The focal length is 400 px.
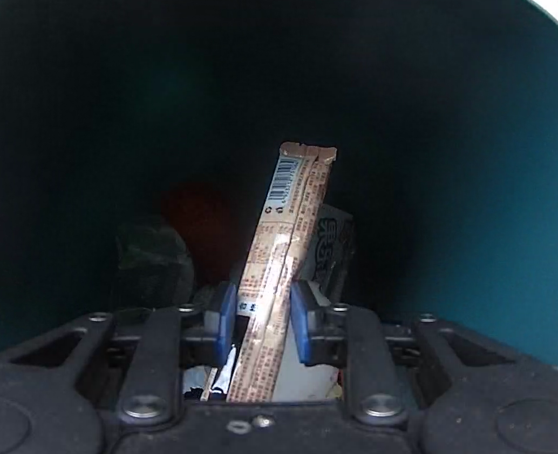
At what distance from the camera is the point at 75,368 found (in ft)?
0.22

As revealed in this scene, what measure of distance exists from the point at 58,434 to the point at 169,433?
18 millimetres

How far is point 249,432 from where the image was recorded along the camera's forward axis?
5.6 cm

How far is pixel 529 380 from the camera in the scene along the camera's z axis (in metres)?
0.06

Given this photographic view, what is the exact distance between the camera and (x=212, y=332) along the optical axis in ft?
0.33

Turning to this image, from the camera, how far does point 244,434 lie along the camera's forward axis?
5.6 centimetres

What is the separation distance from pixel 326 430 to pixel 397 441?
0.037 feet

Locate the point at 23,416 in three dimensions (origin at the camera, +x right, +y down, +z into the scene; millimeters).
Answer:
(-41, 32, 50)

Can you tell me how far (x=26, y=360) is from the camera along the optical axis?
0.234 feet

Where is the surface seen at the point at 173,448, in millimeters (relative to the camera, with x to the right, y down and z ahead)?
(-15, 33, 51)

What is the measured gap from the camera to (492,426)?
0.05 metres

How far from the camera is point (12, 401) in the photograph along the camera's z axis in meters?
0.05
